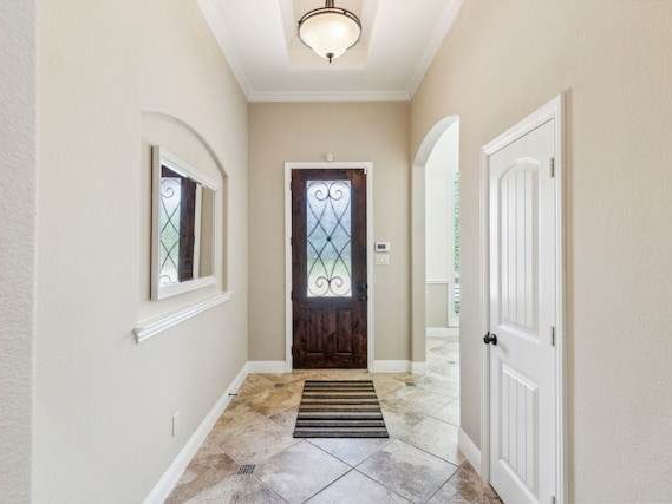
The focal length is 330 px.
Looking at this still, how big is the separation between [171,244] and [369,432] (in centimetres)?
196

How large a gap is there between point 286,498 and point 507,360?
1.45 meters

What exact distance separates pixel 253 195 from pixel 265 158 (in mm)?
442

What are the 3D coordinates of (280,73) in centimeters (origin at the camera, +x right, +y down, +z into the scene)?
(-57, -181, 331)

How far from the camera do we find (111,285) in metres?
1.34

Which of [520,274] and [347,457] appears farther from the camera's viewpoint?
[347,457]

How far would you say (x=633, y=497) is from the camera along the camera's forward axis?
1.04 meters

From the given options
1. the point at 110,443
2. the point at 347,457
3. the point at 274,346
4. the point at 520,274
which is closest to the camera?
the point at 110,443

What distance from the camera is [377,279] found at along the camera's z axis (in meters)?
3.75

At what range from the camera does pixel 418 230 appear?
145 inches

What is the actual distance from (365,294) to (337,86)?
2320mm

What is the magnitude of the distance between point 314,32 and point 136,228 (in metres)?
1.78

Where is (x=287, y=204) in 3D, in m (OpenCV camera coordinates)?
(-0.56, -0.54, 3.72)

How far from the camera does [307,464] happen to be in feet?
6.95

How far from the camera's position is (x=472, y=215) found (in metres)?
2.18

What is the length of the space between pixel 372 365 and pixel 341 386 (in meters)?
0.53

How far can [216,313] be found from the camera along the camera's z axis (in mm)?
2696

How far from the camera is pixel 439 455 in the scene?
2.24 m

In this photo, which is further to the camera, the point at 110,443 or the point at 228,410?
the point at 228,410

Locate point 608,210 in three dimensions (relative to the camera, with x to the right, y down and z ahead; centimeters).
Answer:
(93, -14, 113)

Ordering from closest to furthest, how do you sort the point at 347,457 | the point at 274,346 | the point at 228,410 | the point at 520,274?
the point at 520,274 < the point at 347,457 < the point at 228,410 < the point at 274,346

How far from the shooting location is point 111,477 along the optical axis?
53.0 inches

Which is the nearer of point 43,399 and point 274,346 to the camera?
point 43,399
